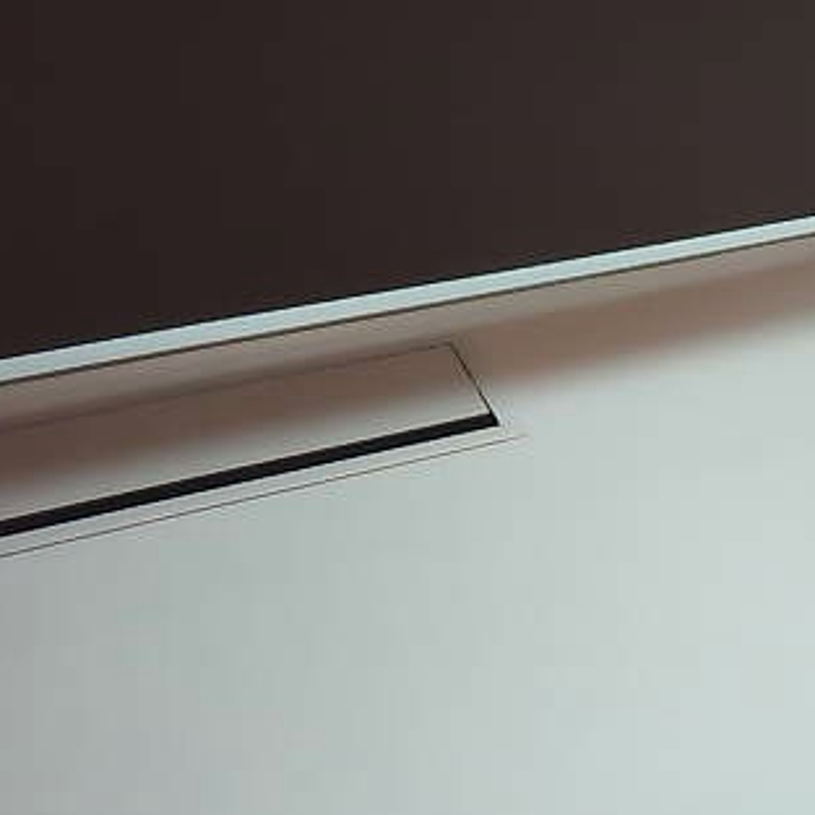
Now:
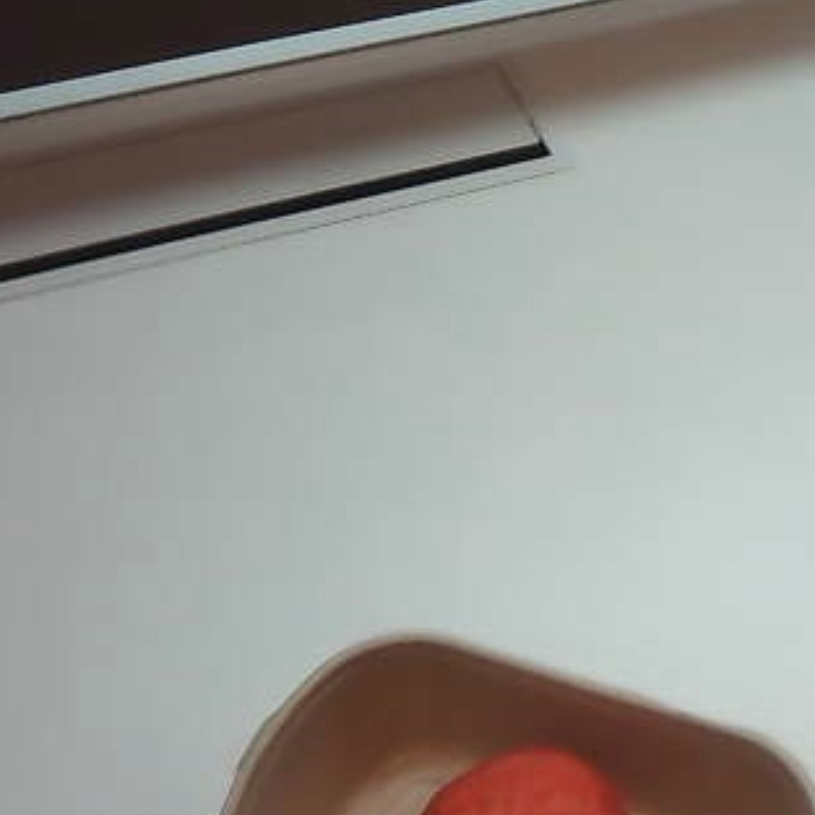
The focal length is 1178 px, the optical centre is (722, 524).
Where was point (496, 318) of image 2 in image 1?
[441, 581]
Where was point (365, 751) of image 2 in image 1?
out of view
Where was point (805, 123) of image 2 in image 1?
[744, 393]
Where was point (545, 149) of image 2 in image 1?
[495, 419]
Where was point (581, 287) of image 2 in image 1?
[528, 549]
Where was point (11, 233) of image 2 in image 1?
out of view
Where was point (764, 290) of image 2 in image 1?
[706, 550]
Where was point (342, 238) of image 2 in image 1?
[293, 504]
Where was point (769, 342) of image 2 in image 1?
[711, 601]
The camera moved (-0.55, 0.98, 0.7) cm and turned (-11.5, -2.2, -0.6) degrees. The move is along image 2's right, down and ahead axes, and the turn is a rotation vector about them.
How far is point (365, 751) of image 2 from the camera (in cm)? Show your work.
Match in image 1: out of view, so can't triangulate
Depth by eye ≈ 42.2 cm
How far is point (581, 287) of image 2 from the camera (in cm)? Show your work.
Match in image 1: (528, 549)
Lens distortion: small
With the camera's turn undone = (528, 549) rotated by (11.5, 2.2, 0.6) degrees = (573, 309)
Disparity in y = 309 - 287 = 22 px
Pixels from centre = 309 - 524 = -215 px
Depth = (focal length * move down - pixels from centre * move ahead) / disparity = (1178 * 0.98 - (-215) * 0.7) / 22 = (1154.44 - (-150.5)) / 22 = 1304.94 / 22 = 59.3 cm
